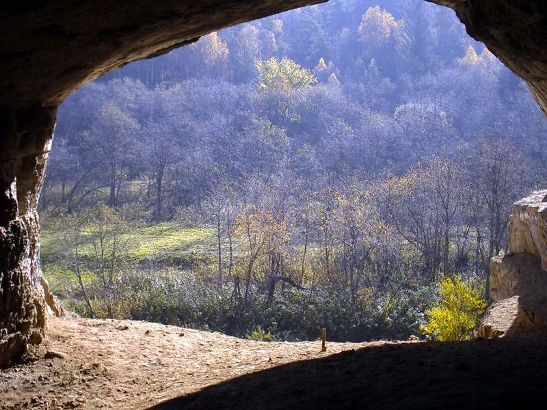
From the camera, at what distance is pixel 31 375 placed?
612 centimetres

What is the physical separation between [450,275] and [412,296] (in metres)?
3.56

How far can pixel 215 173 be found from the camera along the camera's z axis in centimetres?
3791

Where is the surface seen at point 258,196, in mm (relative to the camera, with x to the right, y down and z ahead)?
(-791, -460, 30141)

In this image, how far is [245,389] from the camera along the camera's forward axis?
5.16 m

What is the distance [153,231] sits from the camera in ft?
104

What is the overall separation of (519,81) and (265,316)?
34.3 meters

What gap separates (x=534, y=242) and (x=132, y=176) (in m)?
35.4

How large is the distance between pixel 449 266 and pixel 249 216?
376 inches

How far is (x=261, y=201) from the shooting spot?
29.5 m

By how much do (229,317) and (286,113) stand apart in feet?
92.6

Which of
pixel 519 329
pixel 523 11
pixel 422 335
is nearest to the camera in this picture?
pixel 523 11

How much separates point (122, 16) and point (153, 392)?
3747 millimetres

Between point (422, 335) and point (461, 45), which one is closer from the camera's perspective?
point (422, 335)

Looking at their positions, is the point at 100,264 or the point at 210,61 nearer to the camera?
the point at 100,264

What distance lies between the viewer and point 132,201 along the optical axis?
37.4m

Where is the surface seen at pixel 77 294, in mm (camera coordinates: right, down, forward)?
(-8117, 3726, 23203)

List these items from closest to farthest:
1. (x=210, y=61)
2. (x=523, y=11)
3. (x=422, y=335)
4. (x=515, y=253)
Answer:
(x=523, y=11) < (x=515, y=253) < (x=422, y=335) < (x=210, y=61)

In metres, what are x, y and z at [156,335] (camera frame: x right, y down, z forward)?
(-1.64, 1.82, 7.81)

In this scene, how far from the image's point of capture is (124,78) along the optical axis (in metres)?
51.7

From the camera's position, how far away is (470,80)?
49281 millimetres

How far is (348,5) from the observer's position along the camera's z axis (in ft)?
231
